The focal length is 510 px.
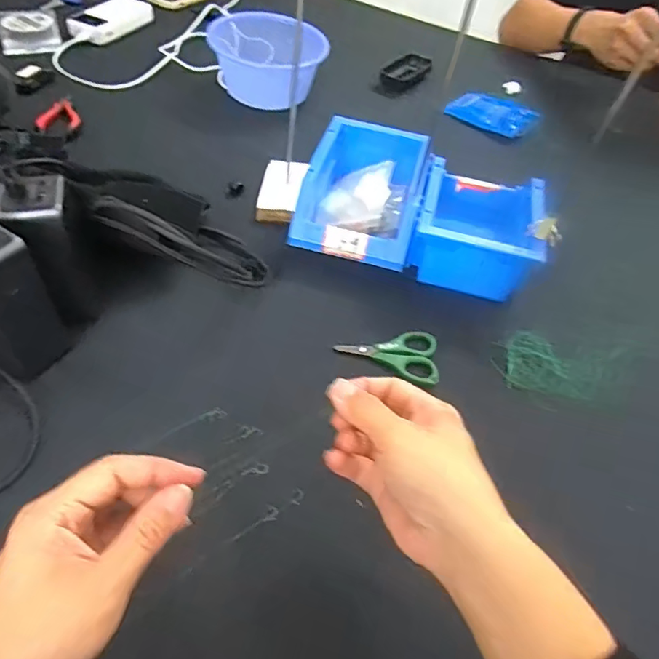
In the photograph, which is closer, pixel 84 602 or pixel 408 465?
pixel 84 602

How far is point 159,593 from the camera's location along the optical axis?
343 mm

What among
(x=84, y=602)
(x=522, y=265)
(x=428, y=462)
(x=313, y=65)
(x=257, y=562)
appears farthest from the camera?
(x=313, y=65)

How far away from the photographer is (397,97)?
878 millimetres

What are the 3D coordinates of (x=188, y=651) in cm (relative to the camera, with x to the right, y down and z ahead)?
(-9.2, 21.1, 33.4)

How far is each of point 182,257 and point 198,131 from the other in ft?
1.207

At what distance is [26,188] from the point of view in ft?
1.322

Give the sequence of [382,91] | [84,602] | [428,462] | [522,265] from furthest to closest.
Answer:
[382,91]
[522,265]
[428,462]
[84,602]

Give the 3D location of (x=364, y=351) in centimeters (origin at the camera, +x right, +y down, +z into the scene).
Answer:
(3.4, 2.1, 49.2)

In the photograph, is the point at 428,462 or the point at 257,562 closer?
the point at 428,462

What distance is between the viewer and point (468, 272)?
548 millimetres

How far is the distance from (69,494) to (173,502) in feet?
0.165

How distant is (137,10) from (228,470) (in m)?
0.895

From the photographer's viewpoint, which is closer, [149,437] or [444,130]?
[149,437]

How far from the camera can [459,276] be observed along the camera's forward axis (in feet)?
1.815

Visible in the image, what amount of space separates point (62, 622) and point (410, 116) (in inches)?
34.39

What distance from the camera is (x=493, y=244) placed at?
0.525m

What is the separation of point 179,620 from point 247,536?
0.221 feet

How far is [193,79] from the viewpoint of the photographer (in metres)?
0.815

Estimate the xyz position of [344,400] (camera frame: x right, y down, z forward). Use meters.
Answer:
(0.009, 0.043, 0.313)

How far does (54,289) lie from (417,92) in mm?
707

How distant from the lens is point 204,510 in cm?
37.8

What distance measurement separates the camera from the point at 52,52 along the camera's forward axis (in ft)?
2.663
